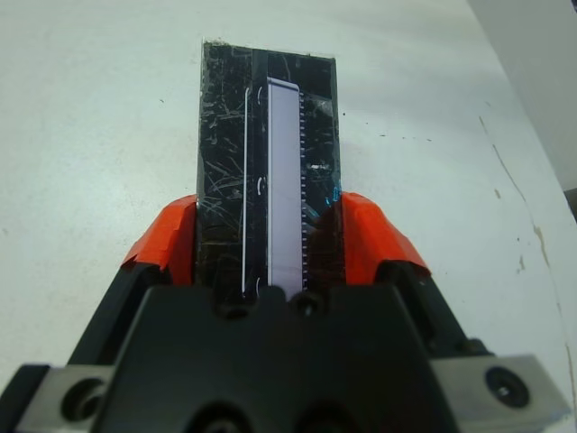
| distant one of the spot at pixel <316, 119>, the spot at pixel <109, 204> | The spot at pixel <109, 204>. |
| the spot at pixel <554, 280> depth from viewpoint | 167 millimetres. |
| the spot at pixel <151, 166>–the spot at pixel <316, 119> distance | 98 millimetres. |
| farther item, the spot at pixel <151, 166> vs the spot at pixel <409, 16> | The spot at pixel <409, 16>. |
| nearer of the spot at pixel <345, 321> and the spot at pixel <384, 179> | The spot at pixel <345, 321>. |
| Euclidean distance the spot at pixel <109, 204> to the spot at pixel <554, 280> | 271 millimetres. |
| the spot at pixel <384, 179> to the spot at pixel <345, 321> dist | 150 millimetres. |
